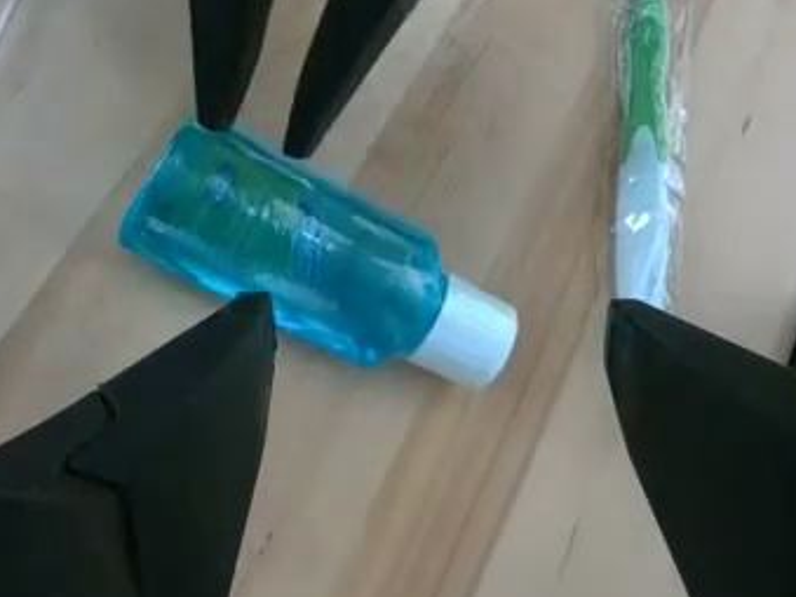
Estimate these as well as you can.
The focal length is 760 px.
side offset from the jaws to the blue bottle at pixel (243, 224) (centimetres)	left by 3.8
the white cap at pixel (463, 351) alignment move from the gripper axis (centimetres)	right by 1.0 / down by 3.7
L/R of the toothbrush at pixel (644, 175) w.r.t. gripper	right
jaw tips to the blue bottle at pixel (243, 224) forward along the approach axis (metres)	0.055
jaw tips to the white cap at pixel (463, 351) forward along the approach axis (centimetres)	5.4
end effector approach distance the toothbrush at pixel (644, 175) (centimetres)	10.4
